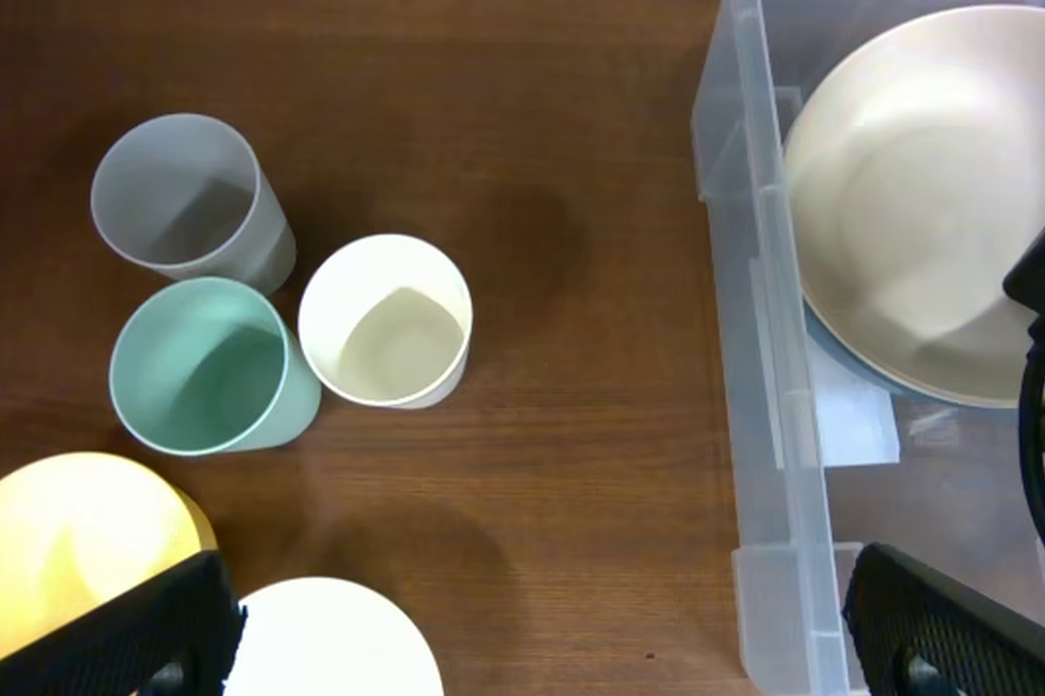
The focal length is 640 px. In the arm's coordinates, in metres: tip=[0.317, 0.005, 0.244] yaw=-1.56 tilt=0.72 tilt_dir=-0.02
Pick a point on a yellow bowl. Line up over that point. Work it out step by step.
Yellow bowl: at (81, 523)
Spot straight below the gripper: (534, 543)
Offset right in the picture ≈ -0.235 m
Offset up in the picture ≈ 0.006 m
Picture right, in the arm's axes = (cos(yaw), sin(yaw)) = (cos(-1.56), sin(-1.56)) = (0.011, -1.000)
Picture up, in the arm's axes = (-sin(yaw), cos(yaw)) = (1.000, 0.011)
Move = offset right × picture right + offset up × picture up = -0.235 × (0.011, -1.000) + 0.006 × (1.000, 0.011) = (0.003, 0.235) m
Goal = tip + move = (0.317, 0.005) + (0.003, 0.235) = (0.320, 0.240) m
Length of the move = √(0.003² + 0.235²) = 0.235 m
Already lined up (within 0.02 m)? 0.235 ≥ 0.02, so no
